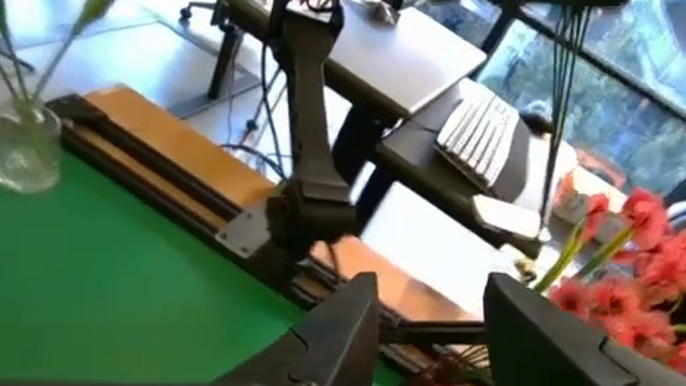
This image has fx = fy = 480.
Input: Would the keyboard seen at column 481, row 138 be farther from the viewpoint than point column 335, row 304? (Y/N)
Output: Y
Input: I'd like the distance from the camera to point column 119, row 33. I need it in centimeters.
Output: 254.7 centimeters, roughly.
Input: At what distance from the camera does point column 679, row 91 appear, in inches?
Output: Roughly 111.5 inches from the viewpoint.
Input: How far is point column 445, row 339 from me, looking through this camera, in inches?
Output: 20.9 inches or so.
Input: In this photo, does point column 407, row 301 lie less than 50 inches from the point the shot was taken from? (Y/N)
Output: Y
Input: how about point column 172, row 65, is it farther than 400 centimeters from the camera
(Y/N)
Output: N
